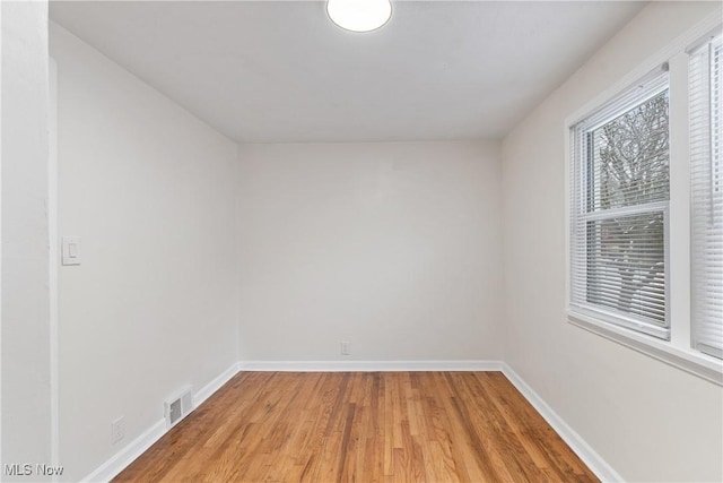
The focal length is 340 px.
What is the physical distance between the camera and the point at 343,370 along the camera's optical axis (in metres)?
3.62

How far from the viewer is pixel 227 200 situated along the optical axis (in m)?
3.47

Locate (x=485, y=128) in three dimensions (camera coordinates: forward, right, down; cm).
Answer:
(322, 119, -109)

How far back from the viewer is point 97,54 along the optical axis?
73.9 inches

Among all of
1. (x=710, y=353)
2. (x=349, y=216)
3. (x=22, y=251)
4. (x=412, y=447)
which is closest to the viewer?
(x=22, y=251)

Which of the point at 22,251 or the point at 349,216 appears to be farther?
the point at 349,216

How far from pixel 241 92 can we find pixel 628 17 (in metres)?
2.29

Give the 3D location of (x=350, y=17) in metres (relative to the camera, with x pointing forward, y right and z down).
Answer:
(1.55, -0.05, -1.04)

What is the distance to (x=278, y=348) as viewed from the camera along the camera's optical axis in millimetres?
3676

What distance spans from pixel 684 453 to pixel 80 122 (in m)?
3.21

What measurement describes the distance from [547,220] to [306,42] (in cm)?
209

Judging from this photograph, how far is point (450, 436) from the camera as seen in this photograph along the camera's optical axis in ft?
7.62

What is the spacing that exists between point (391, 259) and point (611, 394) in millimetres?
2191

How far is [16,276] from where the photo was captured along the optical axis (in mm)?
442

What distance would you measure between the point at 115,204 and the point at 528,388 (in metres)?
3.39

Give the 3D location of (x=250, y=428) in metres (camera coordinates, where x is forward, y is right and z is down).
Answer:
(2.47, -0.82, 1.37)

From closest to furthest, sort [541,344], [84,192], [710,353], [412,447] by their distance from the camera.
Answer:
1. [710,353]
2. [84,192]
3. [412,447]
4. [541,344]

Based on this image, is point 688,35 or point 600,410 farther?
point 600,410

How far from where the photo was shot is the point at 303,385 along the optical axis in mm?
3264

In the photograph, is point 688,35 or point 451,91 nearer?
point 688,35

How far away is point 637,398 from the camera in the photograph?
5.33ft

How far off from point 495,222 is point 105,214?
3.35 m

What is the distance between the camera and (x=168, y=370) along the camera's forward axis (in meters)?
2.47
